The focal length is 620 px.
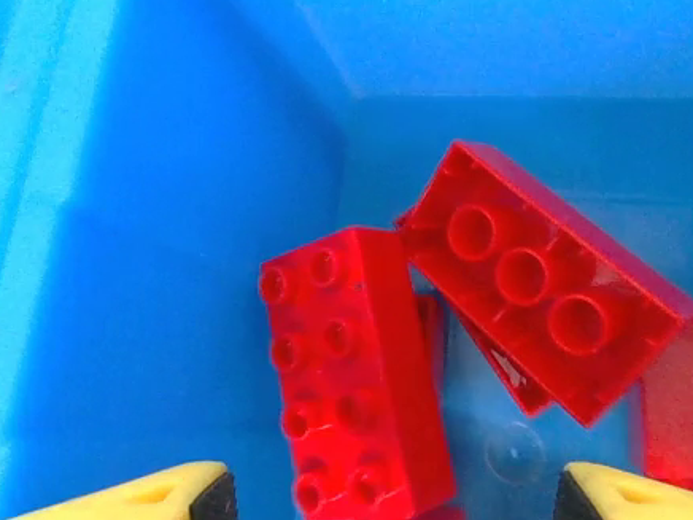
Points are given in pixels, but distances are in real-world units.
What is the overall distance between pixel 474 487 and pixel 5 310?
12.7 cm

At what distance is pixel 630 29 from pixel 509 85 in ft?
0.134

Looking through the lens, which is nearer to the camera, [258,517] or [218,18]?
[218,18]

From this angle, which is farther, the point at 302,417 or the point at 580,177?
the point at 580,177

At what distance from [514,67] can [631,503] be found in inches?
5.28

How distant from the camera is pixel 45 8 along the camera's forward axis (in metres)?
0.112

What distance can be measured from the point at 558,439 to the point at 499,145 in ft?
0.292

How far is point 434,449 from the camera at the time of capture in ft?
0.463

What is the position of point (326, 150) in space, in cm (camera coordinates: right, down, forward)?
(-0.6, -3.4, 19.2)

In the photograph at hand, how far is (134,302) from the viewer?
0.383ft

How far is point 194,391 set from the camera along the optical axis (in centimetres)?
13.6

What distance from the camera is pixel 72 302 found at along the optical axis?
0.103m

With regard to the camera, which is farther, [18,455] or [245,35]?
[245,35]

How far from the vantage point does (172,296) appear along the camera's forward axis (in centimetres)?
12.7

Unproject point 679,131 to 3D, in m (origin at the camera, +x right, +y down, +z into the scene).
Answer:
(0.097, -0.038, 0.174)

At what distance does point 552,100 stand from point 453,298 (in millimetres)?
82

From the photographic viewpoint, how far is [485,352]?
0.524 ft

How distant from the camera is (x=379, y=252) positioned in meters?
0.140

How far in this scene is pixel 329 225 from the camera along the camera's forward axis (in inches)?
7.78

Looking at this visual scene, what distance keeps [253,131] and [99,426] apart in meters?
0.076

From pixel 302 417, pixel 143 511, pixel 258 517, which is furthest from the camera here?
pixel 258 517

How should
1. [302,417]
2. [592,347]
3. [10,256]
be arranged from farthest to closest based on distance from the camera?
1. [302,417]
2. [592,347]
3. [10,256]

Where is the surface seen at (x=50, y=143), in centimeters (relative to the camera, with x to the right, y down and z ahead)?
(-4.8, -1.9, 10.4)
